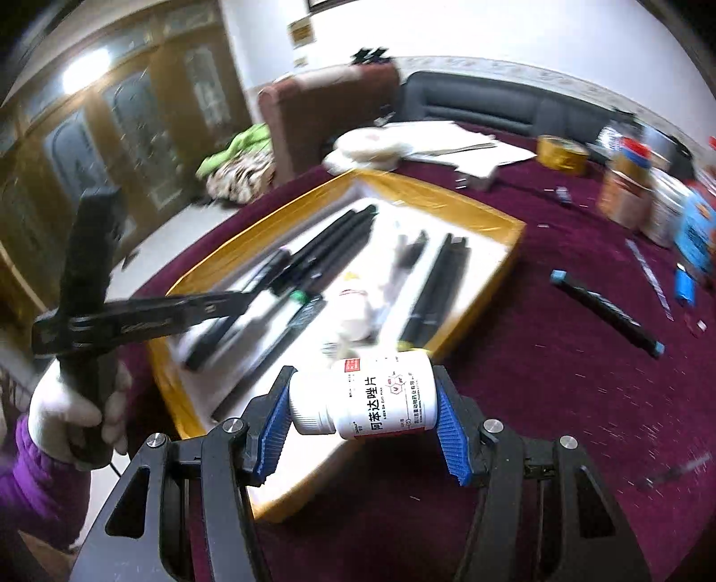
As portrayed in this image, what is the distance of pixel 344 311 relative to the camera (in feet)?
0.634

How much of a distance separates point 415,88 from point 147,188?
260.0 cm

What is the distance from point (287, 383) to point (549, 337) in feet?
0.649

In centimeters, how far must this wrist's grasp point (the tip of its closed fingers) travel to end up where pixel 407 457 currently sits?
6.7

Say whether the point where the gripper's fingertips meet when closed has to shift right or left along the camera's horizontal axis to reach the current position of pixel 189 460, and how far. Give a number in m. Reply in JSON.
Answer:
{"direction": "left", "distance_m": 0.053}

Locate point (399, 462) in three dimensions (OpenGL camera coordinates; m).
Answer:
(0.025, -0.097, -0.147)

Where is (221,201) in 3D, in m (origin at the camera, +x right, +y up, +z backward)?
(-1.314, 0.976, -2.269)

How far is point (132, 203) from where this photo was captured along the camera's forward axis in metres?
1.922

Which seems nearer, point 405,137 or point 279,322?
point 279,322

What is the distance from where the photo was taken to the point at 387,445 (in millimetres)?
156

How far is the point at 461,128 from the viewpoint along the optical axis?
1.736ft

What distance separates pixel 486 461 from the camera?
6.3 centimetres

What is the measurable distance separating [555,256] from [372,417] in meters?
0.266

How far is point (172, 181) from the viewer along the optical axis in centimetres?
220.4

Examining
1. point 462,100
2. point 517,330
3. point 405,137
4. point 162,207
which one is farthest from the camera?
point 162,207

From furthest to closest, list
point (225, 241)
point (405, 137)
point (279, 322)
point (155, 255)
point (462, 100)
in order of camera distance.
point (155, 255)
point (462, 100)
point (405, 137)
point (225, 241)
point (279, 322)

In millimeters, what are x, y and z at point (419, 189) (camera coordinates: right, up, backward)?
(67, 127, -283)

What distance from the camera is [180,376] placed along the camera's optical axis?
0.200 meters

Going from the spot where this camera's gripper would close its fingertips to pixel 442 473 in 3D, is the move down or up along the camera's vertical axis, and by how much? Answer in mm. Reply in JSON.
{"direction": "down", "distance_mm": 66}

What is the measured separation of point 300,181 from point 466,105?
1.267m

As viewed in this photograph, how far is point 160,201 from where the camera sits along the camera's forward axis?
2183 mm

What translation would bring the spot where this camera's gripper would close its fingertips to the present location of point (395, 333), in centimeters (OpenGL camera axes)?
(2.6, 1.4, -7.7)

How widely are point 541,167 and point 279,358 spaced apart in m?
0.523

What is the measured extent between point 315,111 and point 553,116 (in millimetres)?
1181

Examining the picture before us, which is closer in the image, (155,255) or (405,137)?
(405,137)

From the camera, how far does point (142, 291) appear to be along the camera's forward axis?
0.988 ft

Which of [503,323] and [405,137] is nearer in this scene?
[503,323]
